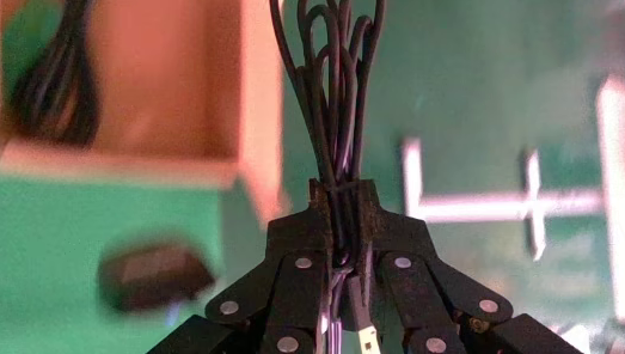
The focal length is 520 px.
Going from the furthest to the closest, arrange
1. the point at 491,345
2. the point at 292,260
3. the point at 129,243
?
the point at 129,243
the point at 292,260
the point at 491,345

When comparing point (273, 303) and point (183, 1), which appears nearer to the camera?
point (273, 303)

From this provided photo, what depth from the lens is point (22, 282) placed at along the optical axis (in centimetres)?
36.4

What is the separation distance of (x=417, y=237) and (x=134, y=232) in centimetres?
34.5

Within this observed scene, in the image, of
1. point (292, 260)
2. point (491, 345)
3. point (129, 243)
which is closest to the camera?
point (491, 345)

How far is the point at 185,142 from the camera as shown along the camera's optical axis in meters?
0.466

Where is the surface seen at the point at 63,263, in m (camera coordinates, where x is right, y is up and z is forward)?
(-0.186, -0.065, 0.384)

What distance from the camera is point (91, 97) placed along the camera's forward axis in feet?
1.334

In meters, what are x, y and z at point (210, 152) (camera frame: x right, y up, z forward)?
(-0.093, 0.022, 0.477)

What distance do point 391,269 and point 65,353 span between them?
0.351 metres

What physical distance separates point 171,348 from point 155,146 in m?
0.375

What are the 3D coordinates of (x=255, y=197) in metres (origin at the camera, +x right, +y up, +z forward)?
(-0.056, -0.021, 0.509)

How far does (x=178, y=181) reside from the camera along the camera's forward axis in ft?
1.495

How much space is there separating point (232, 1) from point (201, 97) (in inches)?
3.58

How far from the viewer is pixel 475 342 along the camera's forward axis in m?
0.099

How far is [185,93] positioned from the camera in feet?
1.539

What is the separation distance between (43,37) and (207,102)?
14.5 centimetres

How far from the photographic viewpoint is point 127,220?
1.380 feet

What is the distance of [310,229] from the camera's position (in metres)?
0.131

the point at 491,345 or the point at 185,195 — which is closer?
the point at 491,345

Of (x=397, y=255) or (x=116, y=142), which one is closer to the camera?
(x=397, y=255)

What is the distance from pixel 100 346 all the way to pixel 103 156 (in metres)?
0.148

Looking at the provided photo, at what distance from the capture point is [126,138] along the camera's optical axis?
42.7 centimetres
